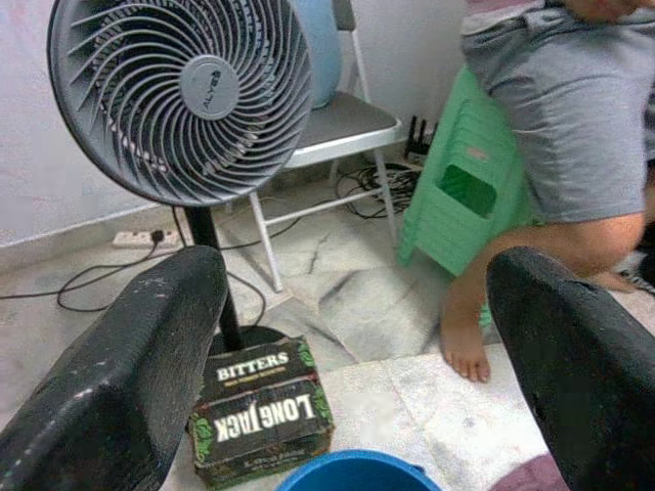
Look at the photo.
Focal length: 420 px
Any idea how far the spot at pixel (205,291) is from the spot at pixel (528,454)? Measure in mm. No need to be exact. -> 913 mm
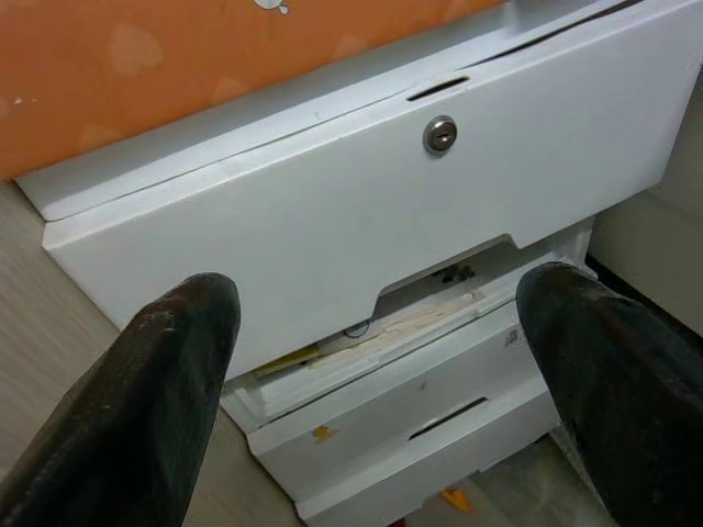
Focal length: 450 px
Any idea how far the spot at pixel (448,495) is from the spot at pixel (69,359)? Measure in mm. No need to be exact. -> 751 mm
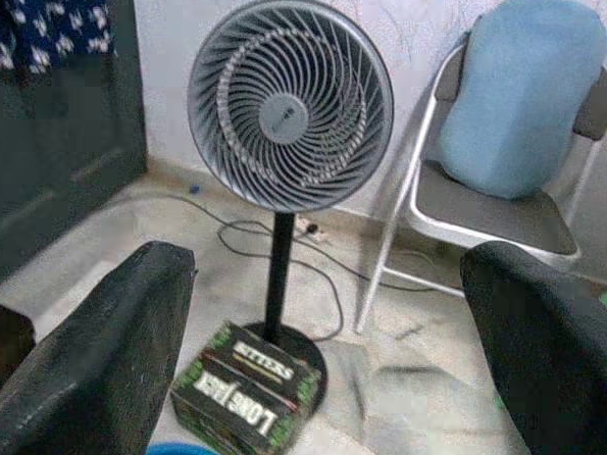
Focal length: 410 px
Any idea how far the spot at pixel (555,159) is from the spot at pixel (362,143)? Measure in mm. No need to be exact. -> 675 mm
